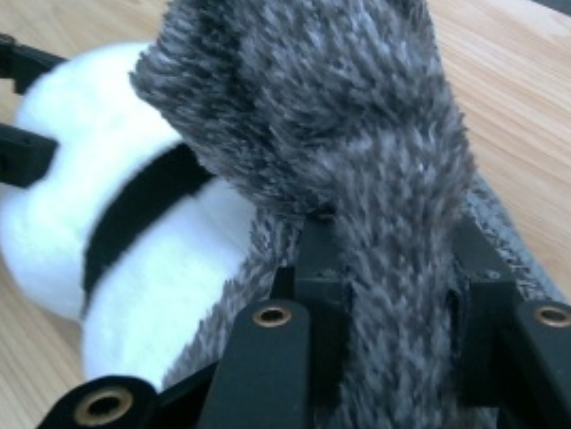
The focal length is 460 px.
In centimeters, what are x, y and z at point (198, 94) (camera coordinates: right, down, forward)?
(-1.7, -2.3, 9.3)

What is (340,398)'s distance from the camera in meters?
0.075

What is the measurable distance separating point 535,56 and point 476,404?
0.303m

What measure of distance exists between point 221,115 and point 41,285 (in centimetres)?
14.9

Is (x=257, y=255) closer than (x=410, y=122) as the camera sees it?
No

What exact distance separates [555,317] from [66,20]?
448 mm

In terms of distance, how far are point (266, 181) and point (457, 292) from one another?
1.76 inches

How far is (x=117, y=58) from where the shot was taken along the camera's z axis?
0.712 feet

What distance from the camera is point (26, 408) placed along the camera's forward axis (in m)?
0.241

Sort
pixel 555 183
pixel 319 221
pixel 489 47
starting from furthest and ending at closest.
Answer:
pixel 489 47 > pixel 555 183 > pixel 319 221

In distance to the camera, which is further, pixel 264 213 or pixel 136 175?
pixel 136 175

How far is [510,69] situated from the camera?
298mm

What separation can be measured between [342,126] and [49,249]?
6.03 inches

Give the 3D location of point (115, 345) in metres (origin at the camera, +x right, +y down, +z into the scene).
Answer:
(-0.052, 0.041, 0.151)

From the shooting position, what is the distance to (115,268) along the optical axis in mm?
164

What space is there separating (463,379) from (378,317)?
0.018 metres

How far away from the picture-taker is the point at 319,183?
86mm

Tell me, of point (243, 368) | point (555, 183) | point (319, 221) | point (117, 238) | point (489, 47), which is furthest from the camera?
point (489, 47)

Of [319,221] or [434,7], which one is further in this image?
[434,7]

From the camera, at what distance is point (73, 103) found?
20.6 centimetres

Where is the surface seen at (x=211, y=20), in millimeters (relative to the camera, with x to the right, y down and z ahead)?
(-13, -36, 88)

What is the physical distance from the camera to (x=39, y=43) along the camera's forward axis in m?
0.400

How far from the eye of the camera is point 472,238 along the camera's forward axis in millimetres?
81
